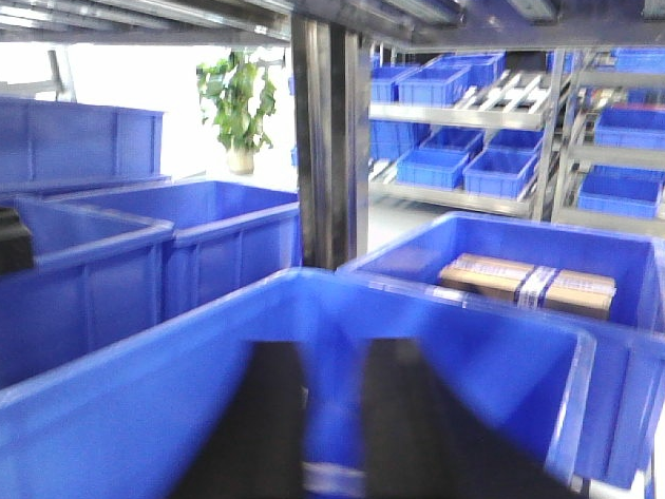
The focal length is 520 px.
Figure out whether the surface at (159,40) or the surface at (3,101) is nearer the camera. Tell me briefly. The surface at (3,101), by the look of it.
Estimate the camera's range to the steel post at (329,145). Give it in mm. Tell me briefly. 867 mm.
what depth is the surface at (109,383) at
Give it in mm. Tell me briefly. 386 mm or so.
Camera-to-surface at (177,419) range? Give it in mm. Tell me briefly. About 448 mm from the camera.
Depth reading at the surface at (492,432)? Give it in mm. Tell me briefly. Around 84 mm.
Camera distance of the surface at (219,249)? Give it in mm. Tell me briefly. Roughly 776 mm from the viewpoint.
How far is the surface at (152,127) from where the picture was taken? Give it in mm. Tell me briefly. 1162 mm or so.
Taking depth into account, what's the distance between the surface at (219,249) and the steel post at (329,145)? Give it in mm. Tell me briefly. About 257 mm apart.
